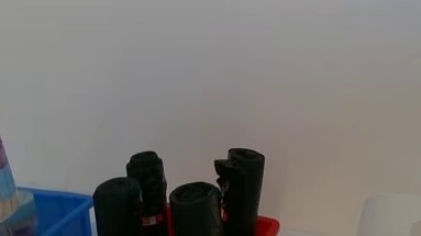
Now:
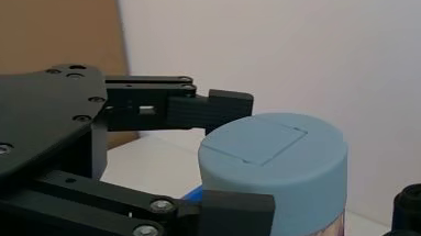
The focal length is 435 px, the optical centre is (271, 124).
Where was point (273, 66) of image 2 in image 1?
[42, 79]
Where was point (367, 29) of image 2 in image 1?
[117, 43]
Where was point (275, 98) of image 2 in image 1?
[48, 107]
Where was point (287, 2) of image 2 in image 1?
[48, 22]
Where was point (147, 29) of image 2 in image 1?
out of view
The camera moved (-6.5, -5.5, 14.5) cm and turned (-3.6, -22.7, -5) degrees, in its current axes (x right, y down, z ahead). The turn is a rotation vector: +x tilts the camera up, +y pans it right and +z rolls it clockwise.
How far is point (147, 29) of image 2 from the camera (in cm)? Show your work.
Match in image 1: out of view, so can't triangulate
Depth by eye ≈ 75.7 cm
